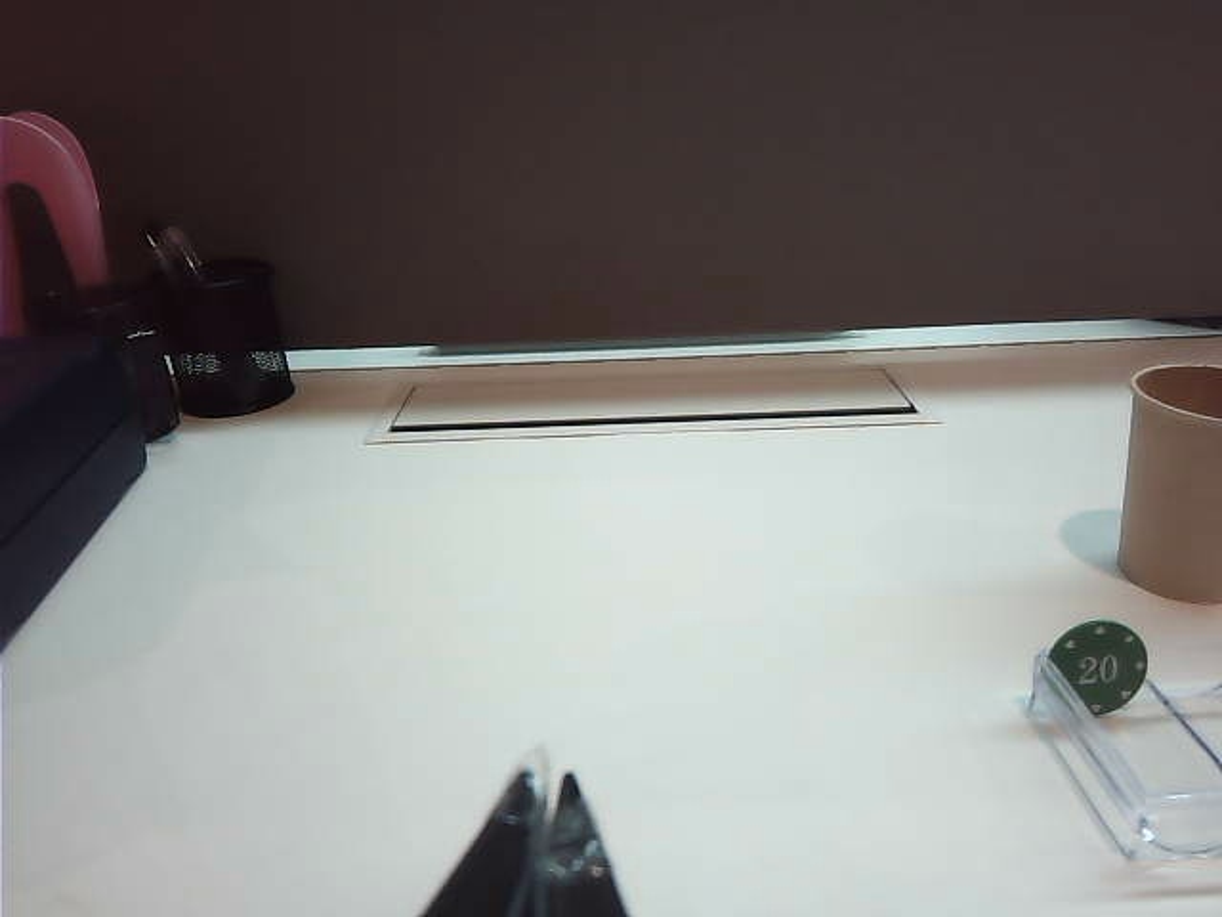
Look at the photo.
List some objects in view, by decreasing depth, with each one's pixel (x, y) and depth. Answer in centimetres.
1. black mesh pen holder: [228, 358]; 63.3 cm
2. pink plastic object: [37, 151]; 60.7 cm
3. brown paper cup: [1171, 528]; 38.7 cm
4. green poker chip: [1104, 663]; 32.4 cm
5. clear plastic tray: [1150, 770]; 30.5 cm

